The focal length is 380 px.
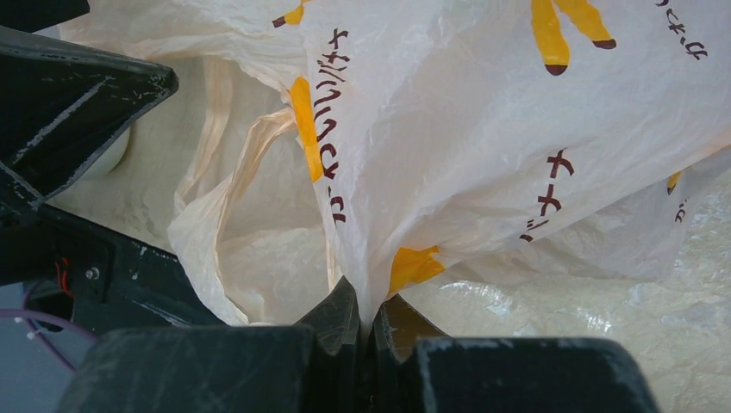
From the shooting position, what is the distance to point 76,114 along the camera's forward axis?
15.0 centimetres

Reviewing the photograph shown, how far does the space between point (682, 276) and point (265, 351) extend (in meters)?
0.301

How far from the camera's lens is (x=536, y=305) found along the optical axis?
27.5 cm

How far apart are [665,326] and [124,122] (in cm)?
34.1

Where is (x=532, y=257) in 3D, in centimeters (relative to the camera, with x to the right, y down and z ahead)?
(11.1, 3.2, 25.9)

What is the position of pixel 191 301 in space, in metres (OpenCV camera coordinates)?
(-0.182, 0.091, 0.375)

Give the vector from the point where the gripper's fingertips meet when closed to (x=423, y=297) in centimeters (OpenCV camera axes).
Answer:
(4.3, 4.3, 15.3)

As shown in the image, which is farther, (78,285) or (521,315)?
(78,285)

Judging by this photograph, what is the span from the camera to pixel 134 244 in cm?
39.7

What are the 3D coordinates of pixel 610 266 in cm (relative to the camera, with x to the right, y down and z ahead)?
(16.0, 3.7, 24.9)

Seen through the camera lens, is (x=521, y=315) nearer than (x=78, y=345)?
Yes

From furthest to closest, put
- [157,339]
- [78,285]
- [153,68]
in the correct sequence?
[78,285] > [153,68] > [157,339]

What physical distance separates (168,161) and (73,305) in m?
0.227

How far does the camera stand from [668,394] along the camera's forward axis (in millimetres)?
252

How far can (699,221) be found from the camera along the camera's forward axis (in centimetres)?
23.7

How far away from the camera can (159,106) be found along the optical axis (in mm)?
370

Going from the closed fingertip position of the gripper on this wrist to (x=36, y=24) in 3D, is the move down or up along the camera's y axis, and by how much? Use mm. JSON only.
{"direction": "up", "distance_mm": 124}

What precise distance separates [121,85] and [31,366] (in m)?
0.509

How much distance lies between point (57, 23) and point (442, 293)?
0.974 ft

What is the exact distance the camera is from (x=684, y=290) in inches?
9.59

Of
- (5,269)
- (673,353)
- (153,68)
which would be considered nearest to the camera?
(153,68)

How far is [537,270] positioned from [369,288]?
0.681 feet

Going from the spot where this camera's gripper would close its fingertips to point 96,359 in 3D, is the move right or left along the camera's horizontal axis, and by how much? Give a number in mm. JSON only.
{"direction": "left", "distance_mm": 22}

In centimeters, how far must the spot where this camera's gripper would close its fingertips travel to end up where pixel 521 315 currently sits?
18.0

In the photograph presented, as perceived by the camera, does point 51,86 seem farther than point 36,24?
No

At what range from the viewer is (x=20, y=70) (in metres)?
0.127

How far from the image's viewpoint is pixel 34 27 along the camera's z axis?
19.3 cm
